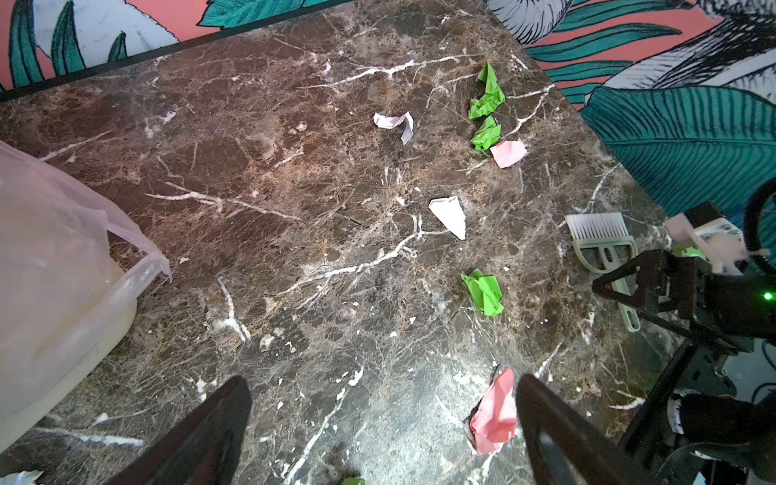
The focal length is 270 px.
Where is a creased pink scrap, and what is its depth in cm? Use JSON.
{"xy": [507, 152], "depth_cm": 41.6}
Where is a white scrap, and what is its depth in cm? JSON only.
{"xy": [445, 207], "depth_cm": 36.5}
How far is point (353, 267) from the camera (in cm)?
32.9
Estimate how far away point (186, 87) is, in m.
0.354
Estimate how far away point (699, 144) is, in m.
0.440
